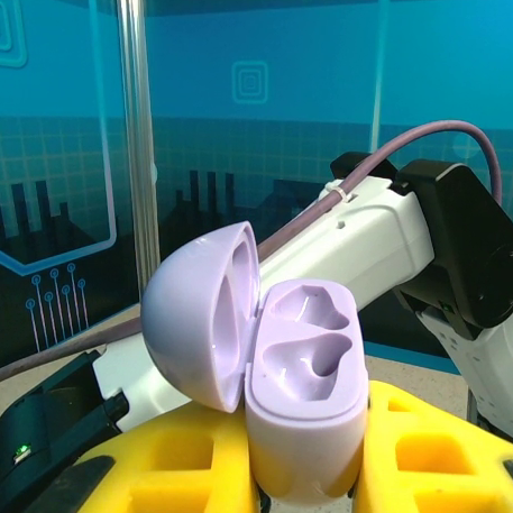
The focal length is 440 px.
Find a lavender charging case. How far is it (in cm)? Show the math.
Pixel: (286, 350)
Endpoints: (181, 248), (360, 453)
Span in the image = √((360 − 181)² + (453 − 248)²) = 272 px
True span ≈ 4.3 cm
Distance from the camera = focal length × true span ÷ span in the image = 440 × 4.3 ÷ 272 = 7.0 cm
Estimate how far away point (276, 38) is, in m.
0.781
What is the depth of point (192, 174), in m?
0.922
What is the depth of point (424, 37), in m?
0.692
